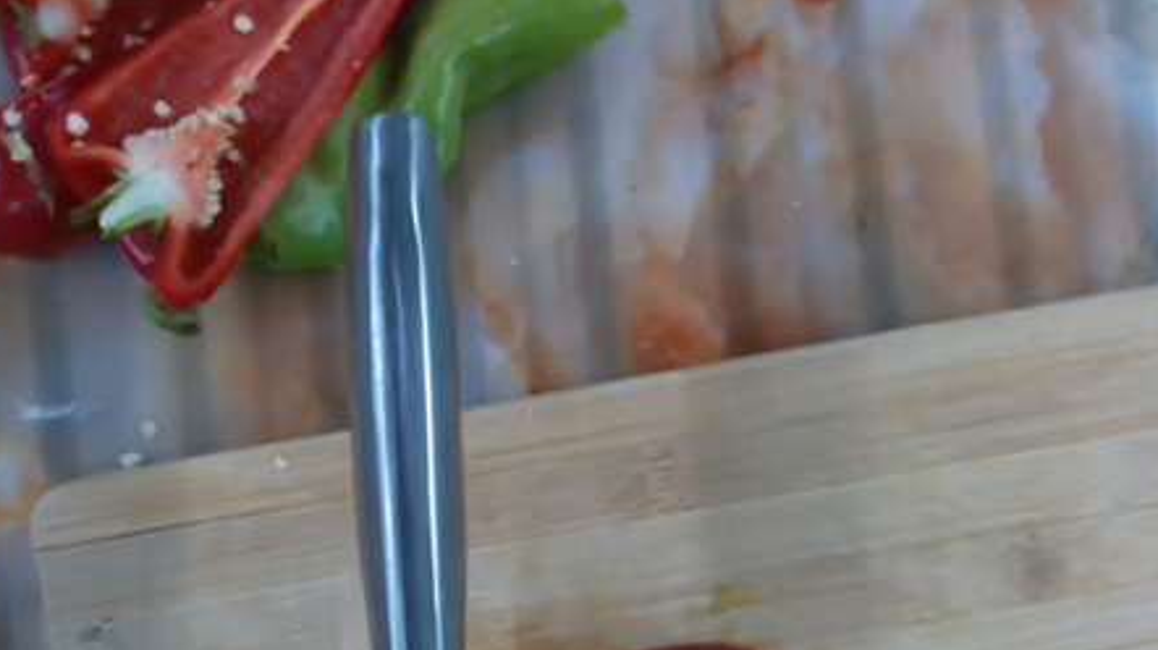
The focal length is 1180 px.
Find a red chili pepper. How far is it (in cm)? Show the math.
Location: (203, 119)
Opposite edges: (141, 50), (304, 159)
Apparent size = √((304 - 141)² + (159 - 50)²) = 196 px
True size ≈ 4.8 cm
Distance = focal length · true size / apparent size = 1180 · 4.8 / 196 = 28.9 cm
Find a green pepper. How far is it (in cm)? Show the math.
Location: (483, 43)
Opposite edges: (377, 61), (457, 155)
Apparent size = √((457 - 377)² + (155 - 61)²) = 123 px
True size ≈ 3.3 cm
Distance = focal length · true size / apparent size = 1180 · 3.3 / 123 = 31.7 cm
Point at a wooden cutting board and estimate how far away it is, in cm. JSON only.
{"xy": [941, 507], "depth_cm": 32.3}
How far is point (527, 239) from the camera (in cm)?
34.4
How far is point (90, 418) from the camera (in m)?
0.343
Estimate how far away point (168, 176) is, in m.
0.294
